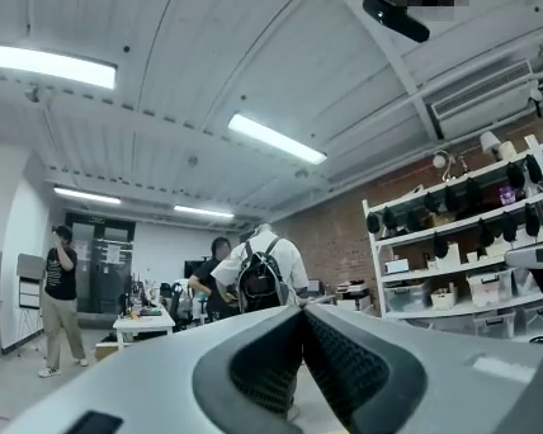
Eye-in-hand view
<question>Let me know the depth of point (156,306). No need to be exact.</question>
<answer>272 centimeters</answer>
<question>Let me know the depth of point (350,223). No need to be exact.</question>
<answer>313 centimeters</answer>
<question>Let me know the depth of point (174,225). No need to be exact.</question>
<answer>499 centimeters</answer>
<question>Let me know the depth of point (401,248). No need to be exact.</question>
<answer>229 centimeters</answer>
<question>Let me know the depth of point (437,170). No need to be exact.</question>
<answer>200 centimeters</answer>
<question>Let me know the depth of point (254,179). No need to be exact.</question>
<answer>357 centimeters</answer>
